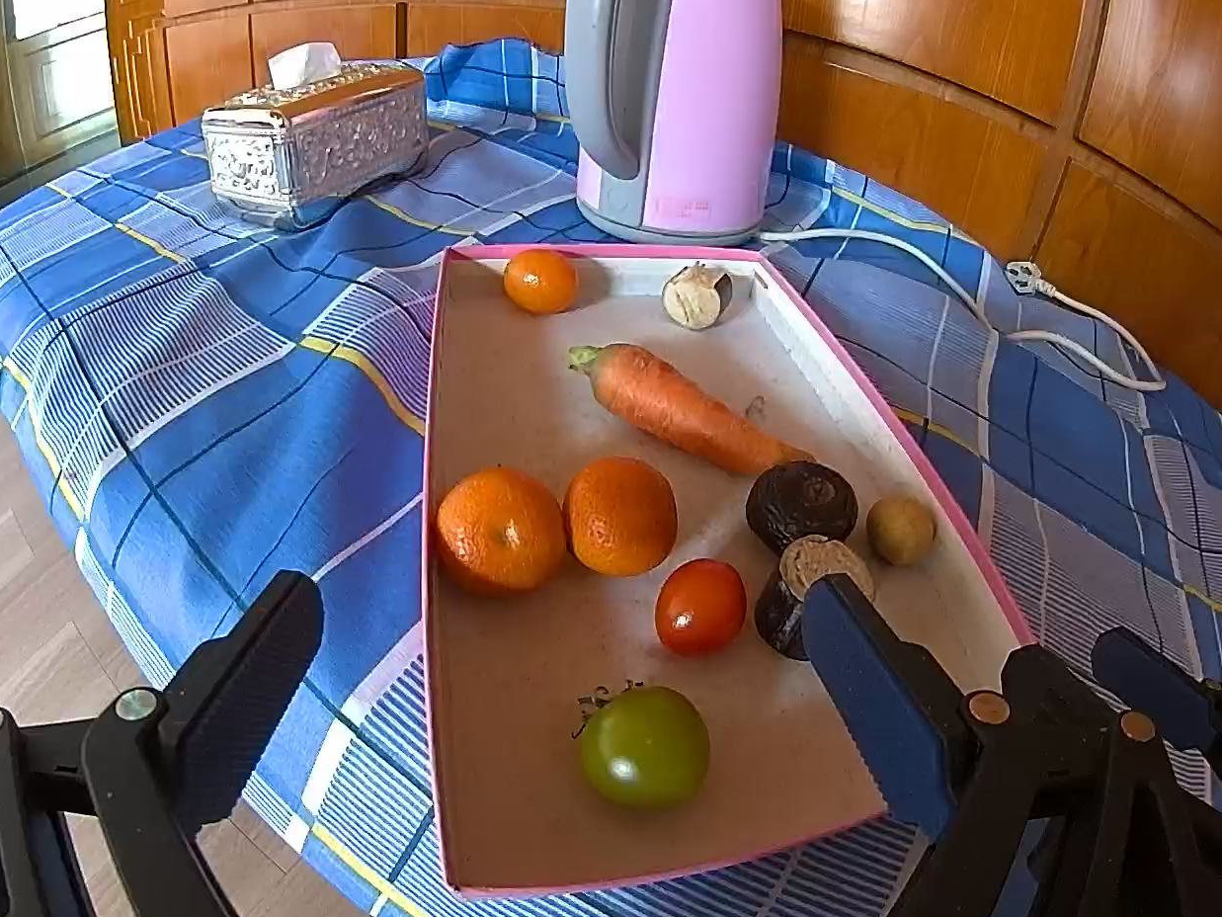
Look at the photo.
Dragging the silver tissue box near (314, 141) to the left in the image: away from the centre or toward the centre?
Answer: away from the centre
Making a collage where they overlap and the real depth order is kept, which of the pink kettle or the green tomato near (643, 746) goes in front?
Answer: the green tomato
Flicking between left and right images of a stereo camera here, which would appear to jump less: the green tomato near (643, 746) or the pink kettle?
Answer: the pink kettle
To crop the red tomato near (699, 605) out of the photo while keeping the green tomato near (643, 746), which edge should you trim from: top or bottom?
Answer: top
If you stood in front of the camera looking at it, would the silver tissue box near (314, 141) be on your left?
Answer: no
